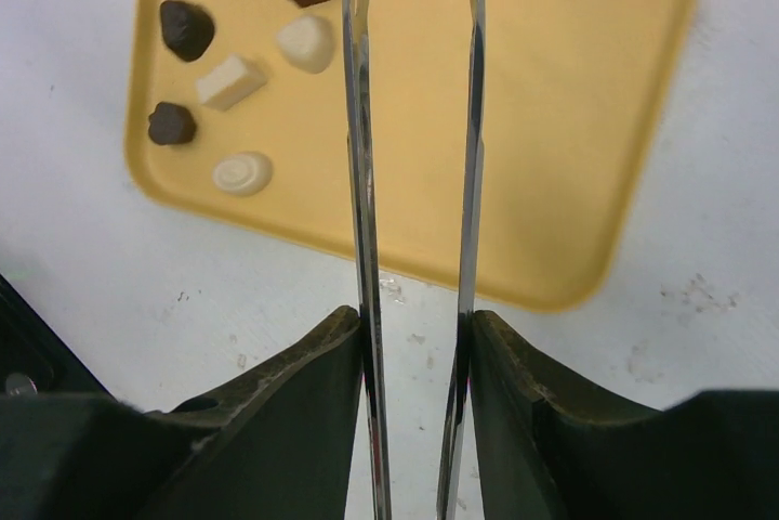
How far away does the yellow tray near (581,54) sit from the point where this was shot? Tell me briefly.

Depth: 9.6in.

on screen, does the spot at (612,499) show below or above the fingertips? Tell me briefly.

In the image, the spot at (612,499) is below the fingertips.

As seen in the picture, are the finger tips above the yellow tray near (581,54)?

No.

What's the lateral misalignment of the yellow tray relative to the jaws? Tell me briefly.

Estimate: 3.4in to the right.

